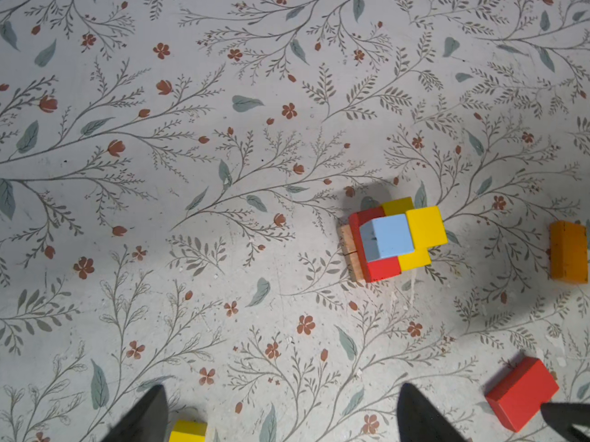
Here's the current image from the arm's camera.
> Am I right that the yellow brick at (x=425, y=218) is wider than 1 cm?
yes
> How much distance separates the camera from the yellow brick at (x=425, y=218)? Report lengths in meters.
Roughly 0.250 m from the viewpoint.
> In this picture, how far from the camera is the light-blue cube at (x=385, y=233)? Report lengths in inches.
Depth: 9.6 in.
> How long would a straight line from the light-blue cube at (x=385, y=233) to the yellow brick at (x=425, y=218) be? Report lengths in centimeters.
Roughly 3.7 cm.
